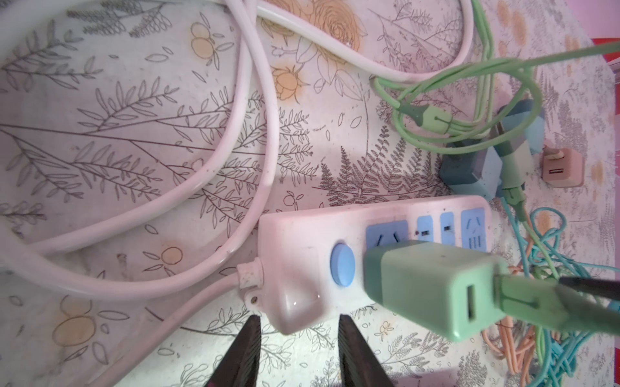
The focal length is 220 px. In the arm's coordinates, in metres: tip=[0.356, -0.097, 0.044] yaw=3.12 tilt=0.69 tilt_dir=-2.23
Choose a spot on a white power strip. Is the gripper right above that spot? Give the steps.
White power strip: at (302, 268)
Going straight down, the gripper lands at: (302, 323)
Offset right in the picture ≈ 0.000 m
Offset up in the picture ≈ 0.023 m
Picture right, in the arm's axes = (cos(yaw), sin(yaw)) = (cos(3.12), sin(3.12)) = (-1.000, 0.022)
Picture up, in the arm's axes = (-sin(yaw), cos(yaw)) = (-0.022, -1.000)
Move = offset right * picture right + offset up * picture up = 0.000 * (-1.000, 0.022) + 0.023 * (-0.022, -1.000) = (-0.001, -0.023) m
Target = tip + move = (0.356, -0.097) + (-0.001, -0.023) = (0.355, -0.120) m
Distance to move = sqrt((-0.001)^2 + (-0.023)^2) = 0.023 m
Lined up (within 0.02 m)? 0.023 >= 0.02, so no
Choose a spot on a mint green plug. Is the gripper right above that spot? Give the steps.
Mint green plug: at (433, 285)
Going straight down, the gripper lands at: (302, 323)
Offset right in the picture ≈ 0.036 m
Offset up in the picture ≈ 0.020 m
Picture right, in the arm's axes = (cos(yaw), sin(yaw)) = (cos(3.12), sin(3.12)) = (-1.000, 0.022)
Picture up, in the arm's axes = (-sin(yaw), cos(yaw)) = (-0.022, -1.000)
Move = offset right * picture right + offset up * picture up = 0.036 * (-1.000, 0.022) + 0.020 * (-0.022, -1.000) = (-0.036, -0.019) m
Target = tip + move = (0.356, -0.097) + (-0.036, -0.019) = (0.320, -0.116) m
Distance to move = sqrt((-0.036)^2 + (-0.019)^2) = 0.041 m
Lined up (within 0.02 m)? 0.041 >= 0.02, so no
